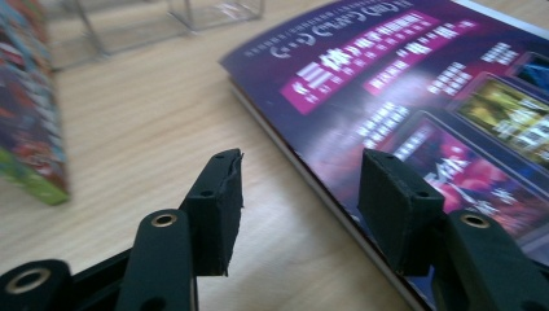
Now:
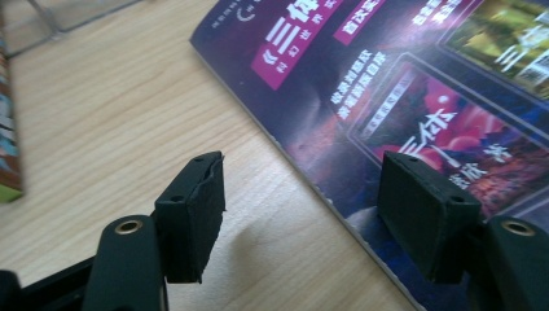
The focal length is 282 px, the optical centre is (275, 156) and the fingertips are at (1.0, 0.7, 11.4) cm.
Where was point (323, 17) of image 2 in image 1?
[353, 71]
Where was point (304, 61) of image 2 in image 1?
[334, 99]
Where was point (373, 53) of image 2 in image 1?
[396, 106]
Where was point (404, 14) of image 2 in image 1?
[421, 83]
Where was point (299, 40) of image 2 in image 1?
[331, 83]
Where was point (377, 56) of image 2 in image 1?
[399, 108]
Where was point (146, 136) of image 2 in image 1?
[187, 158]
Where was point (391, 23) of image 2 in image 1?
[411, 88]
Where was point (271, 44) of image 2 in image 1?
[302, 79]
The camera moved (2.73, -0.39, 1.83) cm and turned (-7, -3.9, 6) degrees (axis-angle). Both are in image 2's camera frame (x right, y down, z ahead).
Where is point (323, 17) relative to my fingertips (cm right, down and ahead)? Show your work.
Match in image 1: (353, 71)
Lens distortion: small
With the camera's turn undone = (353, 71) rotated by (7, 3.9, -6) degrees = (367, 20)
Shift in x = 367 − 323 = 44 px
Pixels from centre = 367 − 275 = 92 px
Depth = (focal length × move right − pixels from centre × move ahead) ÷ shift = (282 × 2.73 − 92 × 1.83) ÷ 44 = (769.86 − 168.36) ÷ 44 = 601.5 ÷ 44 = 13.7 cm
Right of the camera = (x − centre x) × depth ÷ focal length = (323 − 275) × 13.7 ÷ 282 = 2.3 cm
Down from the camera = (y − centre y) × depth ÷ focal length = (17 − 156) × 13.7 ÷ 282 = -6.8 cm
From the fingertips = (right, down, depth) − fingertips = (2.3, -6.8, 13.7) − (1.0, 0.7, 11.4) = (1.3, -7.5, 2.3) cm
Would the fingertips close on that exact spot? no
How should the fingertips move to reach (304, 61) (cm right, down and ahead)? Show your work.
Match in image 1: (334, 99)
Lens distortion: small
With the camera's turn undone = (334, 99) rotated by (7, 3.9, -6) degrees = (348, 54)
Shift in x = 348 − 304 = 44 px
Pixels from centre = 348 − 275 = 73 px
Depth = (focal length × move right − pixels from centre × move ahead) ÷ shift = (282 × 2.73 − 73 × 1.83) ÷ 44 = (769.86 − 133.59) ÷ 44 = 636.27 ÷ 44 = 14.5 cm
Right of the camera = (x − centre x) × depth ÷ focal length = (304 − 275) × 14.5 ÷ 282 = 1.5 cm
Down from the camera = (y − centre y) × depth ÷ focal length = (61 − 156) × 14.5 ÷ 282 = -4.9 cm
From the fingertips = (right, down, depth) − fingertips = (1.5, -4.9, 14.5) − (1.0, 0.7, 11.4) = (0.5, -5.6, 3.1) cm
Would the fingertips close on that exact spot? no
